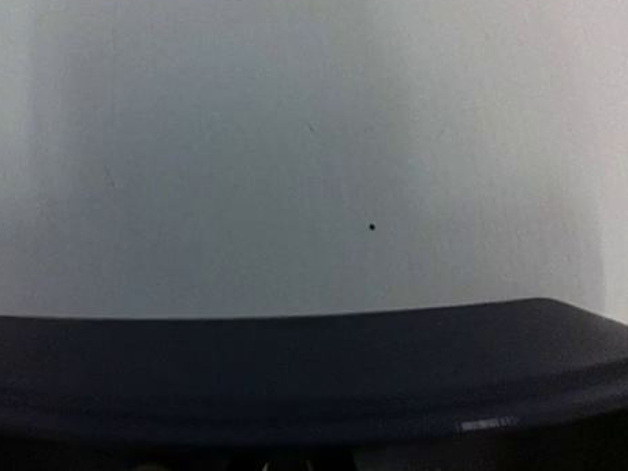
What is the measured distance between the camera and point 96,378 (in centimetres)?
6.4

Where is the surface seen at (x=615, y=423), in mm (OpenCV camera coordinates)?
(76, 47, 95)

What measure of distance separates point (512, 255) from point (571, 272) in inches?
0.76

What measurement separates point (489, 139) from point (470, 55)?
0.88 inches

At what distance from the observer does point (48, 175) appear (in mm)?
107

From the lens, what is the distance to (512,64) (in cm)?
11.1

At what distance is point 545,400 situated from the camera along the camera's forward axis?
0.054 metres

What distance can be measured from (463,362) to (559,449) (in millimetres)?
73

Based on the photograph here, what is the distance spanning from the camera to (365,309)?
0.365 ft

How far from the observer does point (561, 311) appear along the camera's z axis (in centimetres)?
10.1

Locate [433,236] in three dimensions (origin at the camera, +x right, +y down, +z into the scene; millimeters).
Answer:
(29, 0, 111)

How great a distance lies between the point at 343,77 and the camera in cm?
10.9

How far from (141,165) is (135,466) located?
79mm

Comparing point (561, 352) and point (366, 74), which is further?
point (366, 74)

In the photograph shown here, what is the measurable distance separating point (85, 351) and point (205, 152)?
2.13 inches

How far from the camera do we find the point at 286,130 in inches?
4.29

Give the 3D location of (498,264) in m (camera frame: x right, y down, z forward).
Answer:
(0.047, 0.007, 0.112)

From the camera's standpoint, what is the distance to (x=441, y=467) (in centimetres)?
11.2

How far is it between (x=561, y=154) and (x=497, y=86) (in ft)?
0.083

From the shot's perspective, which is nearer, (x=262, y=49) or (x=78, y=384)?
(x=78, y=384)

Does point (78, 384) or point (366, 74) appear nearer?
point (78, 384)
